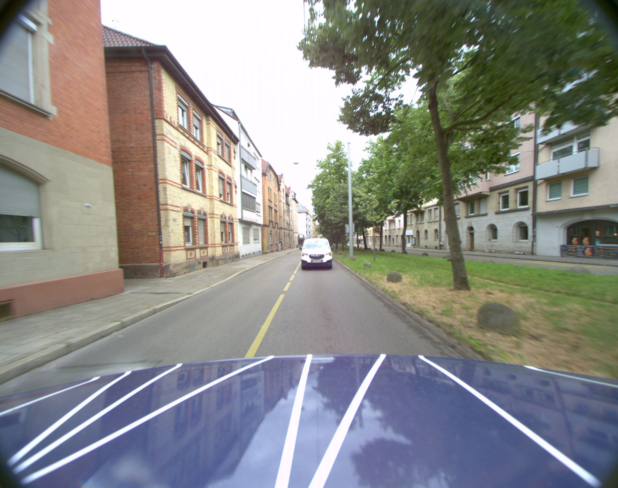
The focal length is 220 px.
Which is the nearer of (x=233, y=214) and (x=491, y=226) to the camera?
(x=233, y=214)

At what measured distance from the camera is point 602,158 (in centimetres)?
1383

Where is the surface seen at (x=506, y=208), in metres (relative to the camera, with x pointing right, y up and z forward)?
(19.12, 3.68, 21.17)

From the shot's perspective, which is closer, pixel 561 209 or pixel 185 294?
pixel 185 294

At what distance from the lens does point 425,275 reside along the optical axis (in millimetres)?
8252

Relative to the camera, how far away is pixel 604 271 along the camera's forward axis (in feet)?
32.4

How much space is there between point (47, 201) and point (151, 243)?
493 centimetres

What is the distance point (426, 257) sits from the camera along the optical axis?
15.5 m

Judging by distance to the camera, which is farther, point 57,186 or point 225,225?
point 225,225

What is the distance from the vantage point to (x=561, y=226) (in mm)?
16249

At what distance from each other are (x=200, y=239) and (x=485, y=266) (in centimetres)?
1513

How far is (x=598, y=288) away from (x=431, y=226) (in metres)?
31.7

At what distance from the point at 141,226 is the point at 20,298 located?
19.5 ft

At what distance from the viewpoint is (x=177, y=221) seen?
35.4 ft

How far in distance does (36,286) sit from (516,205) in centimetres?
2967

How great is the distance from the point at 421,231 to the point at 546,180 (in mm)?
20803

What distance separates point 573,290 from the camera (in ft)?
17.5

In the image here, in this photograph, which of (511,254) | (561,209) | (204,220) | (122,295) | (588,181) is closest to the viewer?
(122,295)

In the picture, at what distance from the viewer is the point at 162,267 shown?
10.0 m

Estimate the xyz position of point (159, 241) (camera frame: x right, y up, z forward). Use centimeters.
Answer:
(-692, 22, 1000)

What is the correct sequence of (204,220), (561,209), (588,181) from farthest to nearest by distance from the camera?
(561,209)
(588,181)
(204,220)

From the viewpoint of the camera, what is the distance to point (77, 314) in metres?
5.30

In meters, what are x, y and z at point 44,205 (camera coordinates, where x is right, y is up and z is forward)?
(-6.41, 0.99, 5.24)
